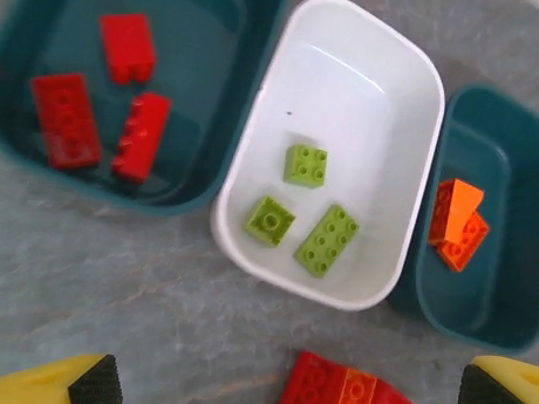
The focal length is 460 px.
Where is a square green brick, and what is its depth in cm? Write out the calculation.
Pixel: (270, 220)
Endpoints: (258, 239), (279, 204)
Size in pixels = √((279 − 258)² + (239 − 204)²) = 41 px
True size ≈ 3.5 cm
Distance from the camera = focal length × true size / size in pixels = 460 × 3.5 / 41 = 39.3 cm
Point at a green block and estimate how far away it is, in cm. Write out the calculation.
Pixel: (338, 228)
Endpoints: (306, 269), (347, 215)
Size in pixels = √((347 − 306)² + (269 − 215)²) = 68 px
True size ≈ 6.3 cm
Distance from the camera = focal length × true size / size in pixels = 460 × 6.3 / 68 = 42.6 cm
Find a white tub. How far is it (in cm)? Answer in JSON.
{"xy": [350, 89], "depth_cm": 45.4}
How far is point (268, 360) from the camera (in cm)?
39.0
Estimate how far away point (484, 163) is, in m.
0.517
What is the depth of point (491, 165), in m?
0.521
